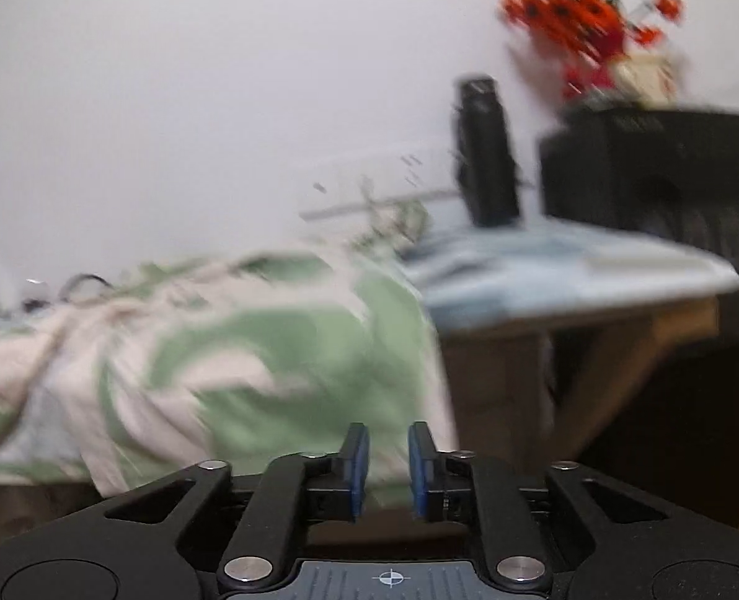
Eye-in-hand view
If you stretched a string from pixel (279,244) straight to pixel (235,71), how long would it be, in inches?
14 in.
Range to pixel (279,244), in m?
0.87 m.
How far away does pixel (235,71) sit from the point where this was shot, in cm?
81 cm.
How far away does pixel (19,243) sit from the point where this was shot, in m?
0.94 m.
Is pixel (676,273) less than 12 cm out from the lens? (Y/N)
N.
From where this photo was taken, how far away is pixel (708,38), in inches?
26 in.
